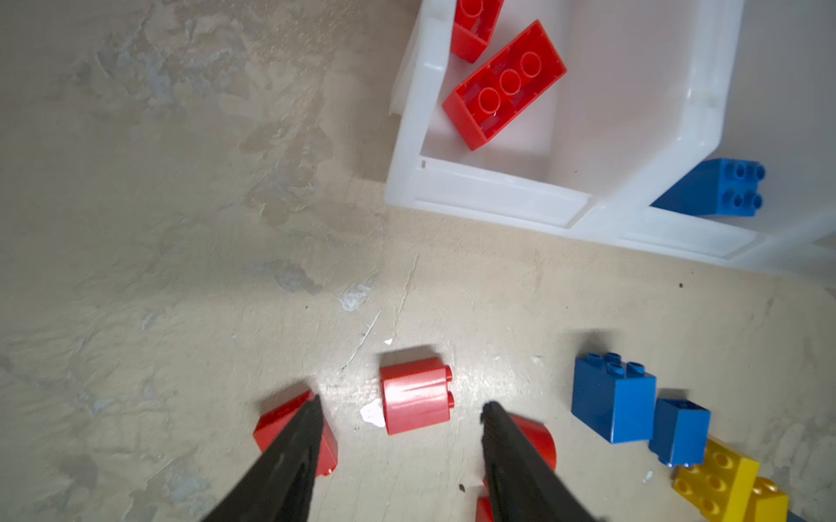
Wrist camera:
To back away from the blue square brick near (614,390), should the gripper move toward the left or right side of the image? left
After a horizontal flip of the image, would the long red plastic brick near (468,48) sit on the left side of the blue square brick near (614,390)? no
